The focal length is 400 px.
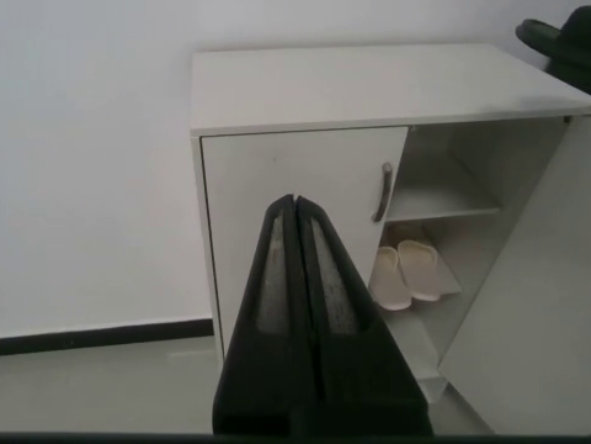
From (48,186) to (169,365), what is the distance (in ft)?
2.02

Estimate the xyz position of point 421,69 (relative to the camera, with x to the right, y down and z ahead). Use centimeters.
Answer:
(19.7, -24.0, 65.4)

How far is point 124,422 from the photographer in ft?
3.39

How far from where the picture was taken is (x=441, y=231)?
3.404ft

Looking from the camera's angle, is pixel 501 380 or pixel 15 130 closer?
pixel 15 130

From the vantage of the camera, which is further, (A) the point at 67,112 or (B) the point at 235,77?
(A) the point at 67,112

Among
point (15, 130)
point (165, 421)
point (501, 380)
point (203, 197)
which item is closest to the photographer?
point (203, 197)

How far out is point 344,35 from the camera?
0.78 m

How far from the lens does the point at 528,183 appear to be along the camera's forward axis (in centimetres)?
74.6

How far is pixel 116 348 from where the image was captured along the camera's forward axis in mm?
1174

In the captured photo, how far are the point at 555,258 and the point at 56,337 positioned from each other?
4.055ft

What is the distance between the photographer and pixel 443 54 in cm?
72.9

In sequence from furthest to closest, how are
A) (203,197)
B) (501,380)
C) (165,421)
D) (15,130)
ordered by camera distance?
(165,421)
(501,380)
(15,130)
(203,197)

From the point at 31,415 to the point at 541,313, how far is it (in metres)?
1.23

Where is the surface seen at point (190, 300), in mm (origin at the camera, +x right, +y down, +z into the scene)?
(-305, 224, 1138)

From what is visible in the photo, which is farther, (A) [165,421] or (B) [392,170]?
(A) [165,421]

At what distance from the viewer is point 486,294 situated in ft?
2.85

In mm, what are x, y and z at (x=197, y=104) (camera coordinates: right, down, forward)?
(-135, -162, 546)

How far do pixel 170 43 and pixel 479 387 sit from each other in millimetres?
977

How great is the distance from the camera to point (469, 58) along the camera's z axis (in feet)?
2.35

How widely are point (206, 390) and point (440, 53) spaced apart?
100.0cm

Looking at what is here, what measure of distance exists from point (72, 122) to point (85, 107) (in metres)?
0.04

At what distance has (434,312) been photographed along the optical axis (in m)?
1.09
